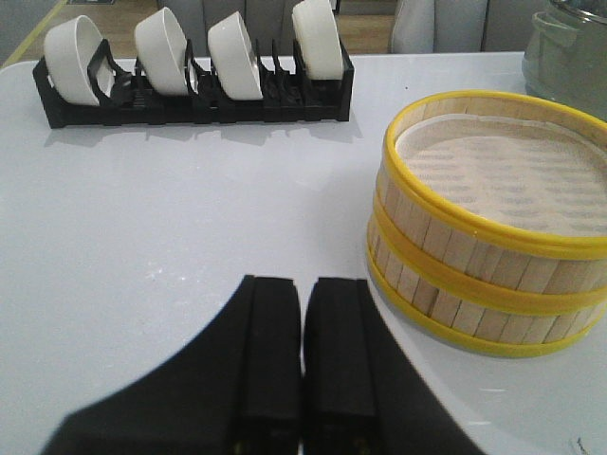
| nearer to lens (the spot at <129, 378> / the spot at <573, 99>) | The spot at <129, 378>. |
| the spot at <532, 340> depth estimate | 36.6cm. |
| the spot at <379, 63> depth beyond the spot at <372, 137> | 19.1cm. |
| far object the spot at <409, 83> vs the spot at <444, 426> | The spot at <409, 83>. |
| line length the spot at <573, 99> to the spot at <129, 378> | 68.0cm. |
